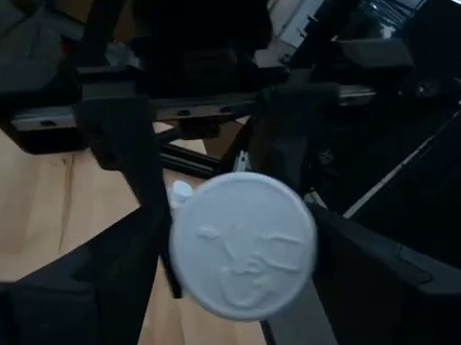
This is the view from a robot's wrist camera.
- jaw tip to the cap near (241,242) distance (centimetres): 1.2
